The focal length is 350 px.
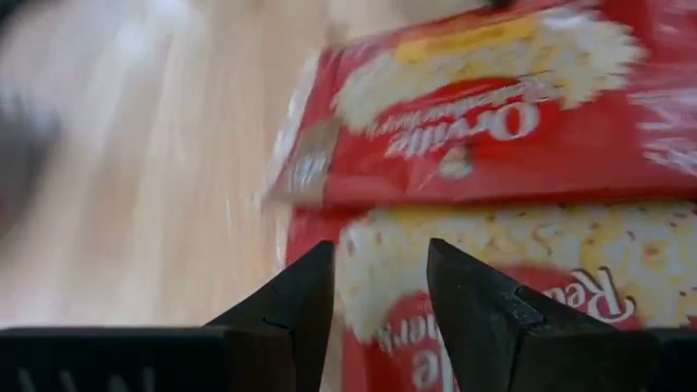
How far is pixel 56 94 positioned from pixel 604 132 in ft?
1.480

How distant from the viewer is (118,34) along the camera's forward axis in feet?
1.207

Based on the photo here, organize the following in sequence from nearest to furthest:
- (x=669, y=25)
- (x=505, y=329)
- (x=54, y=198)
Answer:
(x=505, y=329)
(x=669, y=25)
(x=54, y=198)

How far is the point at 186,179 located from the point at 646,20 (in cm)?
23.5

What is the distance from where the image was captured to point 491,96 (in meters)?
0.143

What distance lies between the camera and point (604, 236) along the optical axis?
4.01 inches

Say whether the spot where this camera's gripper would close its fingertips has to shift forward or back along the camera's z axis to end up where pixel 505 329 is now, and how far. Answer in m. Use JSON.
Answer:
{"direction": "back", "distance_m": 0.047}

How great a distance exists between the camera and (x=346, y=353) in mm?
119

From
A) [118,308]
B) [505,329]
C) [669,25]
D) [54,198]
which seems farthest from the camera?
[54,198]

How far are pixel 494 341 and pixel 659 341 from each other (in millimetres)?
34

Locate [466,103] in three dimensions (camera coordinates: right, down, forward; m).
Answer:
(0.048, -0.039, 0.145)

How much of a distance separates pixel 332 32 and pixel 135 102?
173 mm

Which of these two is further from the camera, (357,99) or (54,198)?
(54,198)

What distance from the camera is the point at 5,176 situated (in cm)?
26.7

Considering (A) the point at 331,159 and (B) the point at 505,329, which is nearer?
(B) the point at 505,329

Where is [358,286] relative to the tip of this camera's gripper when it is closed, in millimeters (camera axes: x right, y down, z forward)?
(-7, 12, 16)

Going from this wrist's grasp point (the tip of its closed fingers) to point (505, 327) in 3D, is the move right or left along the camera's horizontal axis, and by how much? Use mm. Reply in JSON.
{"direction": "right", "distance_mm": 17}

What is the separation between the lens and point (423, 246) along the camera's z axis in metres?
0.122

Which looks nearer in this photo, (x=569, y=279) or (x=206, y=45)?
(x=569, y=279)

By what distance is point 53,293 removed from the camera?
0.208 meters

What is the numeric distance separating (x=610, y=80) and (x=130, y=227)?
0.826 feet

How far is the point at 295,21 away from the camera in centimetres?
26.1

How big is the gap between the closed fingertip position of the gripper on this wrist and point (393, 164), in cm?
4.6

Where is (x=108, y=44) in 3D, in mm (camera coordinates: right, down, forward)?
(-254, -162, 364)

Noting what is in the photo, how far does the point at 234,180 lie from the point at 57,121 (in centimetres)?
23.9

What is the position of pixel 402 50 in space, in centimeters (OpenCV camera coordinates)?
(2.5, -7.4, 17.5)

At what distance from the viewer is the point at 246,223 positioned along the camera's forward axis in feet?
0.600
